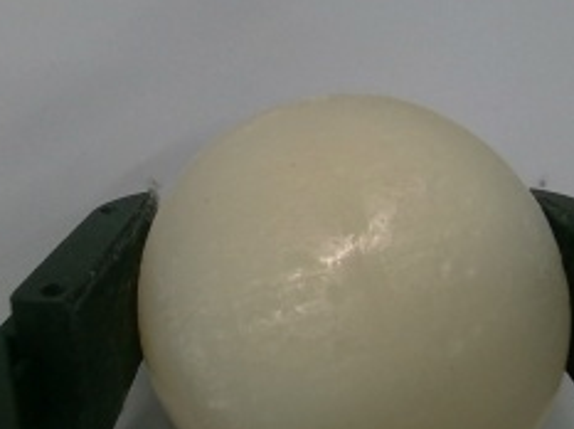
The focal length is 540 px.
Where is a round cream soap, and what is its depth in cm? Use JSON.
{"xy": [355, 292], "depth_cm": 6.8}
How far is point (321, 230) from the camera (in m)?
0.071
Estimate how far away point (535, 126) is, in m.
0.133
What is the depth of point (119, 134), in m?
0.127
